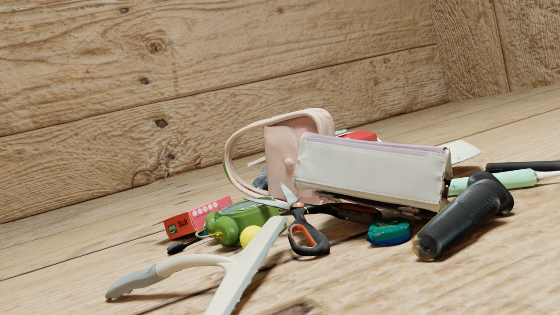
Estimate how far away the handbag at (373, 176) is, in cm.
57.6
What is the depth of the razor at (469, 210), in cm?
46.7
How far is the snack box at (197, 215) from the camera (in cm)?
80.9
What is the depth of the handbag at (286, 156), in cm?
79.2
